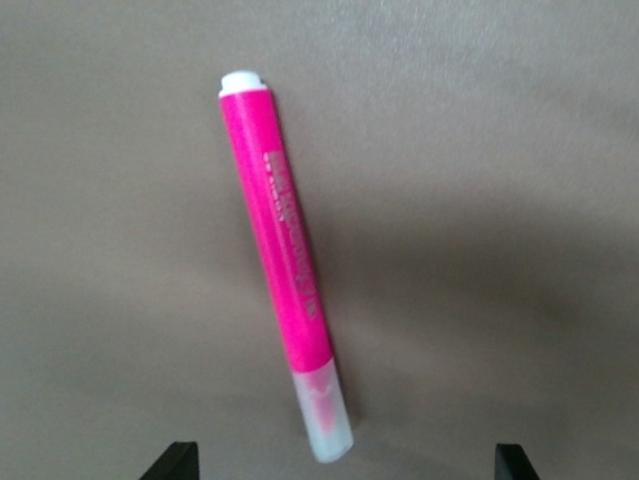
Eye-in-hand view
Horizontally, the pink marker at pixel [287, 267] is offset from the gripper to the left.
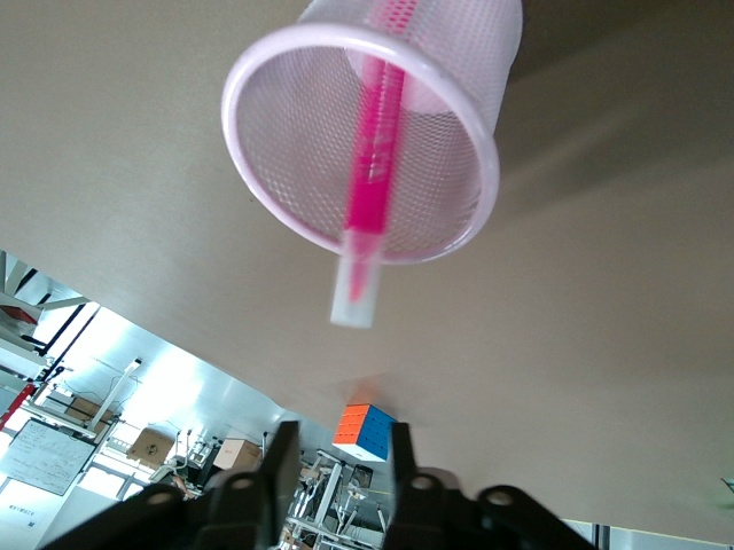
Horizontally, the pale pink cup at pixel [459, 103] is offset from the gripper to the right.
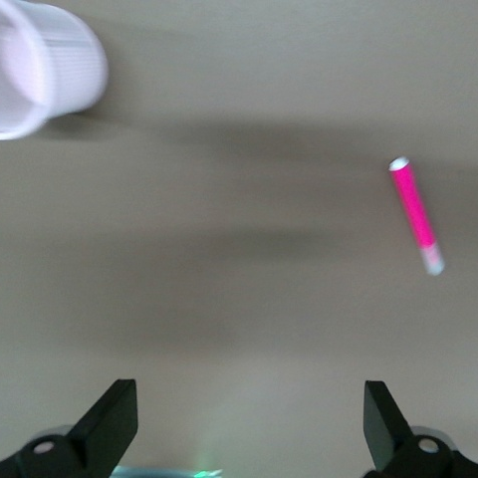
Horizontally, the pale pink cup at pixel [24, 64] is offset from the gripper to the left.
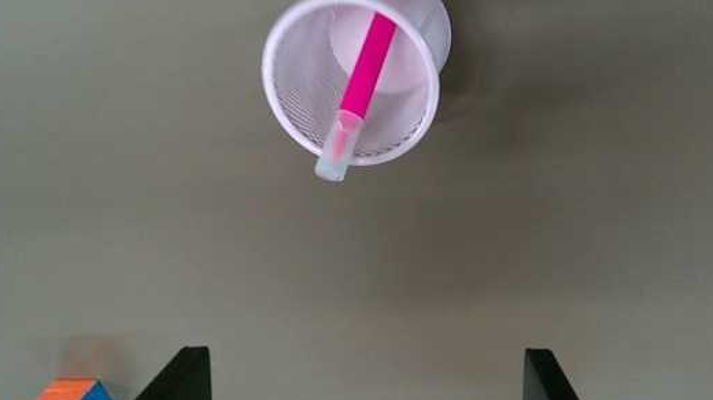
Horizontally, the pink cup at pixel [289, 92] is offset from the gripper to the left.
